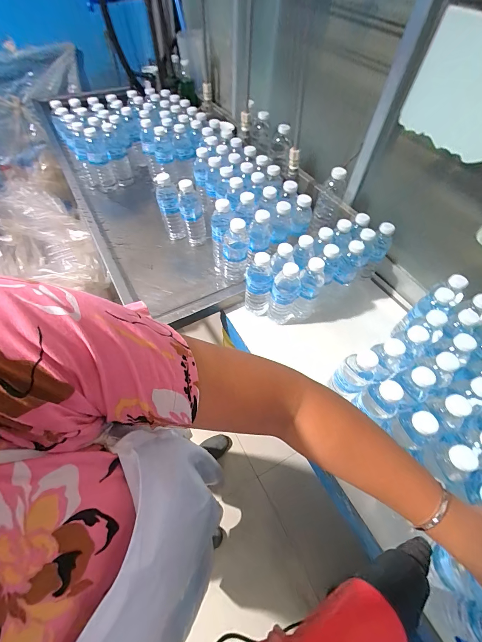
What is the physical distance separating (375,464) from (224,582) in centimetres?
116.5

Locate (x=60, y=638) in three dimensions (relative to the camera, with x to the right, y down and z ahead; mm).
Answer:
(-105, 185, 162)

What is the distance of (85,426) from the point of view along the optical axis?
0.17 metres

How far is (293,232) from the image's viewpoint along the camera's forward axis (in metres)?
0.69

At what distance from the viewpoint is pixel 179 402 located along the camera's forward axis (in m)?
0.21

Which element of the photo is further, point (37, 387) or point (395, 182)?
point (395, 182)

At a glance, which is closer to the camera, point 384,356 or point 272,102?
point 384,356

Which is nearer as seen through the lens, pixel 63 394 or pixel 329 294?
pixel 63 394

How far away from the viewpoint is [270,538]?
1122 millimetres

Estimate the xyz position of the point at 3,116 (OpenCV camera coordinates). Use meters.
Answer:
(-1.286, -1.105, 1.510)

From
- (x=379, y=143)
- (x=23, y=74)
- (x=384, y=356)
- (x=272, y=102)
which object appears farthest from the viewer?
(x=23, y=74)

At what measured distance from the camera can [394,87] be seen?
569 mm

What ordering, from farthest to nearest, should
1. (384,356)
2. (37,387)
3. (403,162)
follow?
(403,162)
(384,356)
(37,387)

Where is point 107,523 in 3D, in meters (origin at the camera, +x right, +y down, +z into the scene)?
(-0.089, 0.135, 0.186)

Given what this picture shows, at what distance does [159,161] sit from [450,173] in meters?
0.86

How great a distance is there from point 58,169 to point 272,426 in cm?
201.3

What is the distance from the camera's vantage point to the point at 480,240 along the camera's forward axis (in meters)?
0.55

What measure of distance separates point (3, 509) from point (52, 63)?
83.94 inches

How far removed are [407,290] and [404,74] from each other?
462 millimetres

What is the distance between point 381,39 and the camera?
3.272ft

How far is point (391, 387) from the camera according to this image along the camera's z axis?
1.393 ft

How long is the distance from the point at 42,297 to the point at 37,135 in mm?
2016

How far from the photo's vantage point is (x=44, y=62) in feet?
4.83
